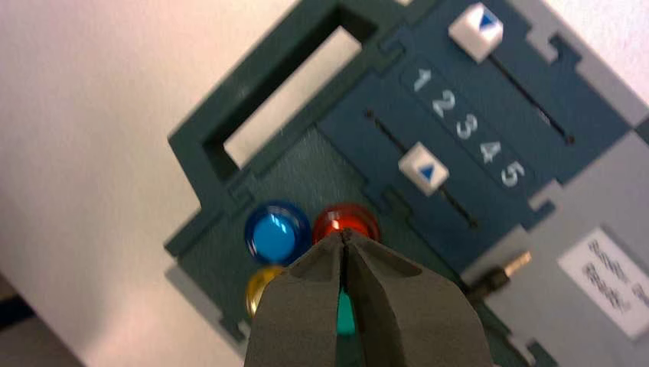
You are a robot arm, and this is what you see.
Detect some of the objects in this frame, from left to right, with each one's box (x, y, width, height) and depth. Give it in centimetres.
puzzle-piece task board: [166, 0, 476, 343]; 14.8 cm
blue button: [253, 214, 42, 49]; 15.0 cm
black probe plug: [465, 252, 66, 52]; 14.5 cm

